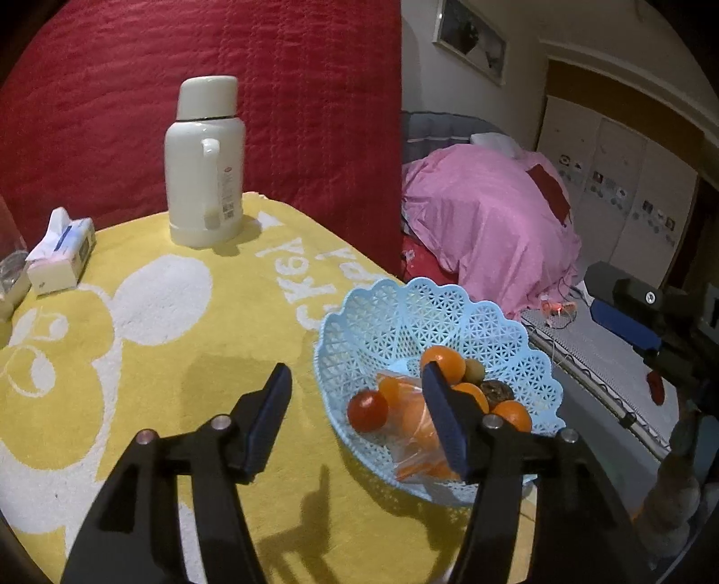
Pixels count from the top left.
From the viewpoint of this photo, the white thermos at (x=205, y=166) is eleven inches away.
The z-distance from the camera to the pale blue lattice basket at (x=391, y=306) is eleven inches.
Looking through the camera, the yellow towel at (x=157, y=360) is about eight inches away.
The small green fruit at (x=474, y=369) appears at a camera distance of nine inches.
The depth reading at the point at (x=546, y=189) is fifty-five inches.
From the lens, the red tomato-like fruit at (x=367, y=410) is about six inches away.
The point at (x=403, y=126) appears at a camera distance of fifty inches.
